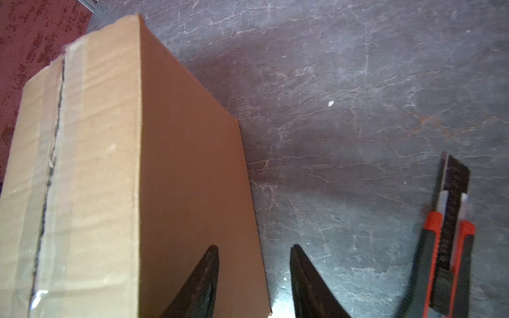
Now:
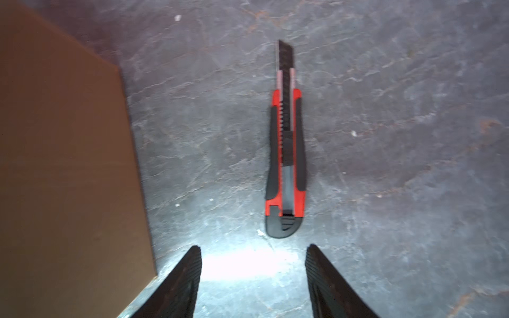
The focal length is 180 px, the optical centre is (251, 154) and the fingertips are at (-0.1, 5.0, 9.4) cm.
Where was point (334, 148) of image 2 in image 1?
out of view
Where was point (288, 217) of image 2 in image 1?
out of view
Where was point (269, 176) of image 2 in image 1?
[405, 308]
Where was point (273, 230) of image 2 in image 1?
out of view
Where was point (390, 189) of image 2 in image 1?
out of view
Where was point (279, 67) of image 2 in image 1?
[444, 186]
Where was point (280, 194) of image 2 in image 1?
out of view
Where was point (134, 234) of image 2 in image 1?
[254, 286]
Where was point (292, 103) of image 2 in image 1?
[457, 235]
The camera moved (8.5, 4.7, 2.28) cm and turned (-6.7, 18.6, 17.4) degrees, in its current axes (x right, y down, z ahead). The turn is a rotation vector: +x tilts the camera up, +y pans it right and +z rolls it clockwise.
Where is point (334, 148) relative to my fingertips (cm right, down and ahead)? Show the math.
In image 1: out of view, so can't triangulate
Estimated depth ≈ 18.9 cm
Right of the camera ≈ 8.8 cm
Down from the camera ≈ -0.5 cm
From the fingertips = (right, down, depth) - fingertips = (8.8, -0.5, 18.9) - (-0.1, 5.0, 9.4) = (8.9, -5.5, 9.5) cm
Between the fingers? no
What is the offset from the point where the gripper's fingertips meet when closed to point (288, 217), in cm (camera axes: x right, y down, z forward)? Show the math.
In image 1: out of view, so can't triangulate
Estimated depth ≈ 17.9 cm
Right of the camera ≈ 3.7 cm
Down from the camera ≈ 5.9 cm
From the fingertips = (right, down, depth) - fingertips = (3.7, 5.9, 17.9) - (-0.1, 5.0, 9.4) = (3.8, 0.9, 8.5) cm
Between the fingers? no
